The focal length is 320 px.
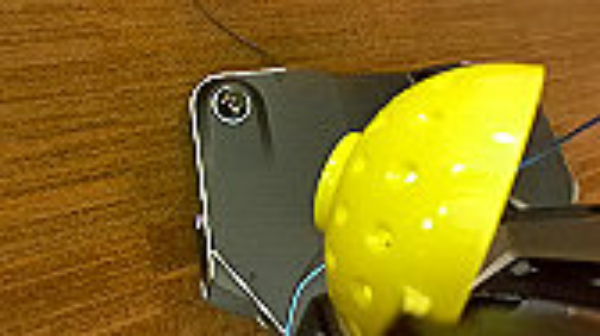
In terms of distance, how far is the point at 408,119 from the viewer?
0.279ft

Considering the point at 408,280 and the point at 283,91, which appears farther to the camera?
the point at 283,91

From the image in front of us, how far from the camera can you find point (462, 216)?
0.237 ft

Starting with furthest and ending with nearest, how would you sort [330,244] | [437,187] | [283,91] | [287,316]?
[283,91] > [287,316] > [330,244] > [437,187]

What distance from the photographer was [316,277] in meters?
0.45

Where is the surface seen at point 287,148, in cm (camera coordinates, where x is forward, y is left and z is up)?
(47.1, 1.8, 2.9)

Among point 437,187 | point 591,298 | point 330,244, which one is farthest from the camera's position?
point 591,298

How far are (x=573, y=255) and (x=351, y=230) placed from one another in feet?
0.65

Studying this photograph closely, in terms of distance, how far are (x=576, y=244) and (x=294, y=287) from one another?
0.29 meters

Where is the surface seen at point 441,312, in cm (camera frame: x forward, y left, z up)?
(7.7, -3.4, -3.5)

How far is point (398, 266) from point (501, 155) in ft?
0.11

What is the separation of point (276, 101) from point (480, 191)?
442 millimetres

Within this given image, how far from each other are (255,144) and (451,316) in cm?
39.8

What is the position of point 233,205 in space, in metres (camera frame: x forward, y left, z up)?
(0.419, 0.085, -0.048)

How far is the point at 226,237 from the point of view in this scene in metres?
0.41

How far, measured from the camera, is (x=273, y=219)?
42.0cm

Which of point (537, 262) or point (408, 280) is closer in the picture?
point (408, 280)

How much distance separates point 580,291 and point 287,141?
357mm

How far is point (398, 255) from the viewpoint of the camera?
0.260 feet

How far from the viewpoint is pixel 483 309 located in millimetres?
191

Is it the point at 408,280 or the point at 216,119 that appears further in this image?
the point at 216,119

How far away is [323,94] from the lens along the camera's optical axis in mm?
525

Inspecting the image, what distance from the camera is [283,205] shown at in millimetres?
430
